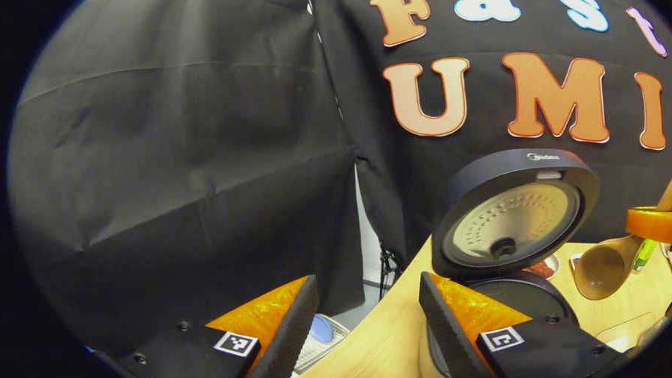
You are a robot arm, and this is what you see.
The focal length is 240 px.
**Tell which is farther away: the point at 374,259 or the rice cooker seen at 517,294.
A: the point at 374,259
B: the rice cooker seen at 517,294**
A

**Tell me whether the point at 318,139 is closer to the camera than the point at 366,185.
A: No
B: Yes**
B

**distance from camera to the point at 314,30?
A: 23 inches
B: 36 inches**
B

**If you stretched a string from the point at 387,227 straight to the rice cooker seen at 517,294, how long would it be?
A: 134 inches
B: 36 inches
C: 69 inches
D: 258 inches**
B

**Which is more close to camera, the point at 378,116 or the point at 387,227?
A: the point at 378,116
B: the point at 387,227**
A

